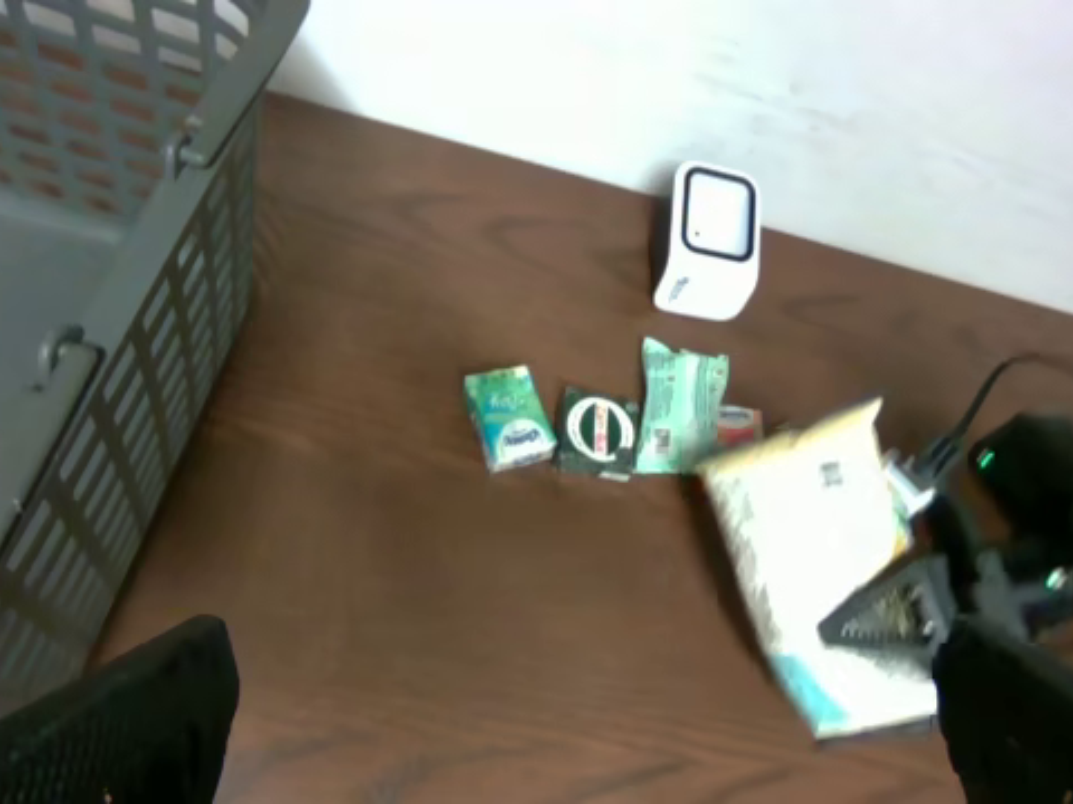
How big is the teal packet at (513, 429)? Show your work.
Real size ≈ 7.6 cm
Endpoints: (494, 372), (524, 463)
Apparent size = √((524 − 494)² + (463 − 372)²) = 96 px
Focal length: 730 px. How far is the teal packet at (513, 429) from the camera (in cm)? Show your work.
Distance = focal length × real size ÷ apparent size = 730 × 7.6 ÷ 96 = 57.8 cm
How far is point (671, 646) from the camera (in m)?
0.535
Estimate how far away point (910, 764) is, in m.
0.545
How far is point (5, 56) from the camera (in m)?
0.433
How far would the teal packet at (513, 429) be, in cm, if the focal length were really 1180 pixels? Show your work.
Distance = focal length × real size ÷ apparent size = 1180 × 7.6 ÷ 96 = 93.4 cm
